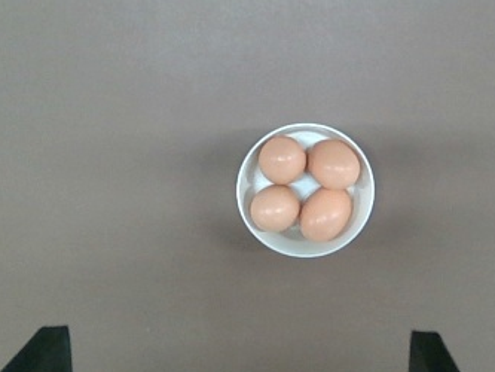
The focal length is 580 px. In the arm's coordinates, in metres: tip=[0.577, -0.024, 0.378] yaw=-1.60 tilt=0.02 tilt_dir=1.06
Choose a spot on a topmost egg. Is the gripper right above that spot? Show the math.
Topmost egg: pixel (281, 159)
Where the gripper would land: (273, 162)
Offset right in the image ≈ 0.007 m
Offset up in the image ≈ 0.001 m
Image right, in the arm's axes = (cos(yaw), sin(yaw)) = (cos(-1.60), sin(-1.60)) = (-0.029, -1.000)
Image up, in the arm's axes = (-sin(yaw), cos(yaw)) = (1.000, -0.029)
Move = offset right · image right + offset up · image up = 0.007 · (-0.029, -1.000) + 0.001 · (1.000, -0.029) = (0.001, -0.007) m
New position = tip + move = (0.577, -0.024) + (0.001, -0.007) = (0.578, -0.031) m
Distance to move = √(0.001² + (-0.007)²) = 0.007 m
Lined up (within 0.02 m)? 0.007 < 0.02, so yes
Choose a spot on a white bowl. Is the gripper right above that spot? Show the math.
White bowl: pixel (290, 243)
Where the gripper would land: (273, 162)
Offset right in the image ≈ 0.014 m
Offset up in the image ≈ -0.078 m
Image right, in the arm's axes = (cos(yaw), sin(yaw)) = (cos(-1.60), sin(-1.60)) = (-0.029, -1.000)
Image up, in the arm's axes = (-sin(yaw), cos(yaw)) = (1.000, -0.029)
Move = offset right · image right + offset up · image up = 0.014 · (-0.029, -1.000) + (-0.078) · (1.000, -0.029) = (-0.078, -0.012) m
New position = tip + move = (0.577, -0.024) + (-0.078, -0.012) = (0.499, -0.036) m
Distance to move = √((-0.078)² + (-0.012)²) = 0.079 m
Lined up (within 0.02 m)? 0.079 ≥ 0.02, so no
